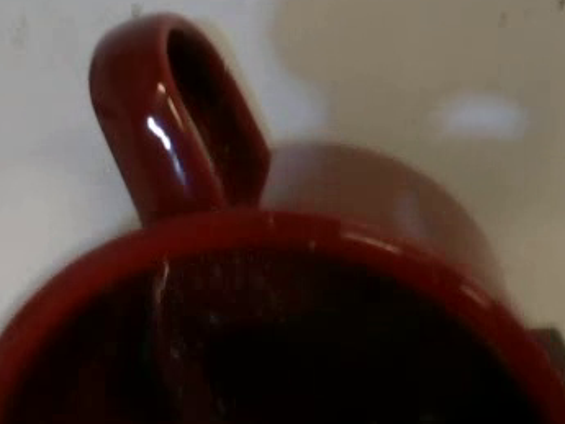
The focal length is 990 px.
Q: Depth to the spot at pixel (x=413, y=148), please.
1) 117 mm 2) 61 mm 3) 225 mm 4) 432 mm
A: 3
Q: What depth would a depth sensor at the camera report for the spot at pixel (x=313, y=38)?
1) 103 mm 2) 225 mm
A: 2
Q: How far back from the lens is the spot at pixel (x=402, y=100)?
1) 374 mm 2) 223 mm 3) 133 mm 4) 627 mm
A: 2
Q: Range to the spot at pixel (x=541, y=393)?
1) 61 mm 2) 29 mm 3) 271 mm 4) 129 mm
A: 4
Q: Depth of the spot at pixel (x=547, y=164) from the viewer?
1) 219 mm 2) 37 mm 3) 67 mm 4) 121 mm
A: 1
